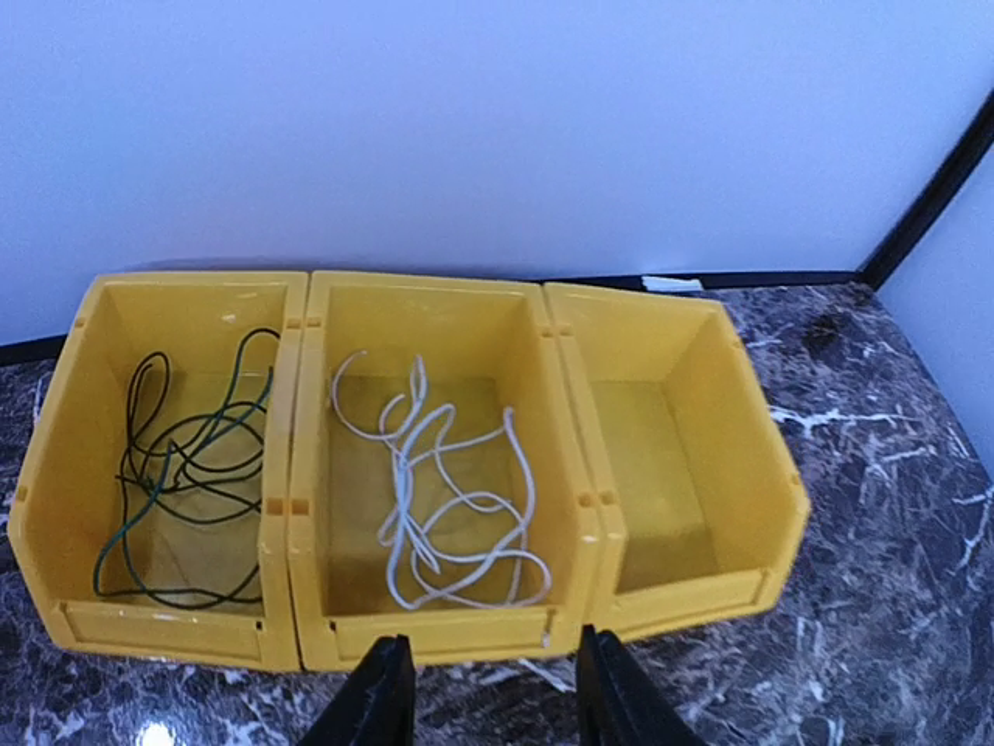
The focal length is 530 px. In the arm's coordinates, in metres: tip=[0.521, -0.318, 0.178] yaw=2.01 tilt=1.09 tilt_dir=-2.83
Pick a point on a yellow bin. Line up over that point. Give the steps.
Yellow bin: pixel (184, 314)
Spot straight below the gripper: (419, 698)
Offset right in the image ≈ -0.140 m
Offset up in the image ≈ 0.163 m
Image right, in the arm's axes = (cos(yaw), sin(yaw)) = (cos(2.01), sin(2.01)) = (-0.425, 0.905)
Image up, in the arm's axes = (-sin(yaw), cos(yaw)) = (-0.905, -0.425)
Move = offset right × image right + offset up × image up = -0.140 × (-0.425, 0.905) + 0.163 × (-0.905, -0.425) = (-0.088, -0.196) m
Goal = tip + move = (0.521, -0.318) + (-0.088, -0.196) = (0.433, -0.514) m
Length of the move = √((-0.088)² + (-0.196)²) = 0.215 m
Lined up already (within 0.02 m)? 0.215 ≥ 0.02, so no
